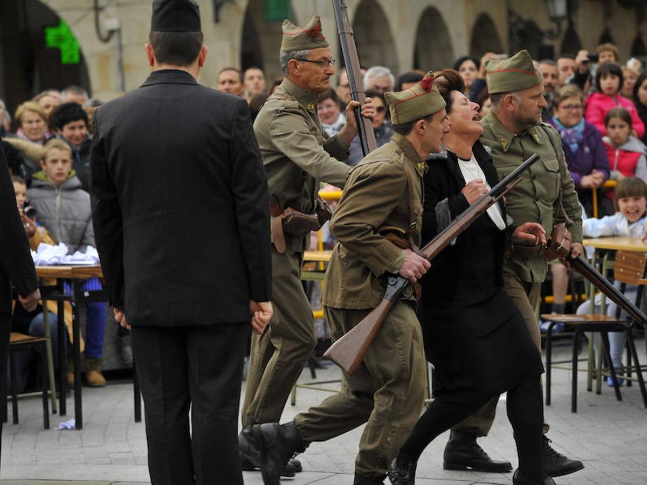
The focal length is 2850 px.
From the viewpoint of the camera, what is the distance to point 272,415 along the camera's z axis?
14.1 metres

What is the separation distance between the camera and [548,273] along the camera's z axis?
939 inches

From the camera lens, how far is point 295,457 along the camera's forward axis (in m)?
14.7

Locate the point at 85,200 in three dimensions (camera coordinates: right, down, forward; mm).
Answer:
(-1768, -315, 21178)

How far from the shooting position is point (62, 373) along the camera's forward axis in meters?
18.1

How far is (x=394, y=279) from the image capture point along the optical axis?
1188 centimetres

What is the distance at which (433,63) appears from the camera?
5439 cm

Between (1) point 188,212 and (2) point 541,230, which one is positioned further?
(2) point 541,230

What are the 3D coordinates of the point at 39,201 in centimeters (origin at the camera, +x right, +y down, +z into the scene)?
(-208, -30, 2082)

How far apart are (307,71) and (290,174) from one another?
52cm

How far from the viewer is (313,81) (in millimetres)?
14250

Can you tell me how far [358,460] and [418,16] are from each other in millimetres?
38841

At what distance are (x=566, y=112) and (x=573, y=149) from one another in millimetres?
354

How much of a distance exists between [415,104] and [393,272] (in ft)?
2.51

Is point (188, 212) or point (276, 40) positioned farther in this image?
point (276, 40)

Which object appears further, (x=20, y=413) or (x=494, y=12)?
(x=494, y=12)

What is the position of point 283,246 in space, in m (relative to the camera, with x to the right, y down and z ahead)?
(-0.20, 0.02, 14.05)

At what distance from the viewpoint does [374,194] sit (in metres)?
11.9

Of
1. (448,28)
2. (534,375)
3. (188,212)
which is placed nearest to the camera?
(188,212)

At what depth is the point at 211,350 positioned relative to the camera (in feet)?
34.2

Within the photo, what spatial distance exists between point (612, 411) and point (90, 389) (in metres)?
4.51

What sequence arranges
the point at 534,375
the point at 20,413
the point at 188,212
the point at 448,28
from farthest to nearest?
the point at 448,28 → the point at 20,413 → the point at 534,375 → the point at 188,212

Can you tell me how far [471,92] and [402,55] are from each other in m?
25.7
